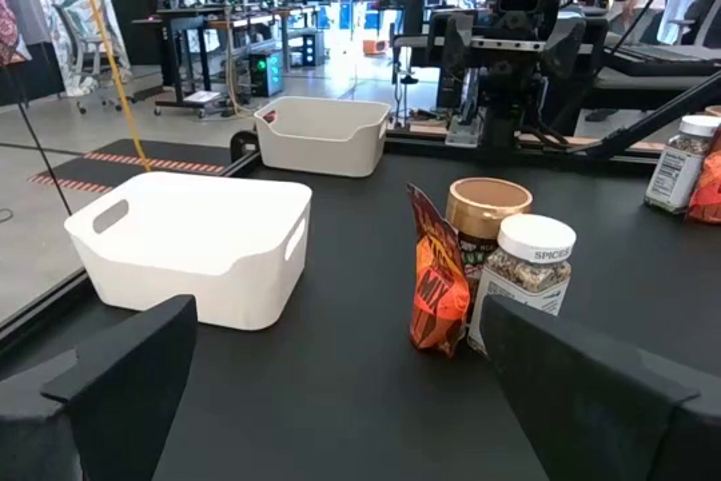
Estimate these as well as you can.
Is the gap between the fingertips and the jar located at (526, 271) smaller than 14 cm? (Y/N) N
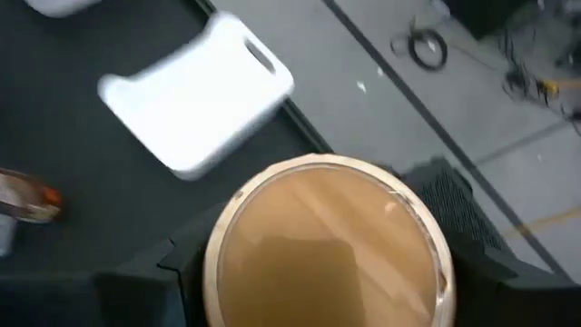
Is the gap between the fingertips and the lid located at (328, 253) smaller than 5.3 cm? (Y/N) Y
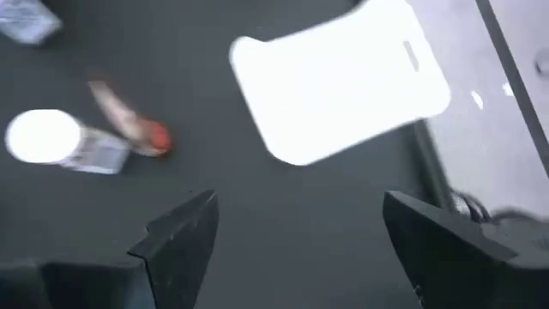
Is the gap between the fingertips and the white lid located at (43, 132) smaller than 12 cm? (Y/N) N
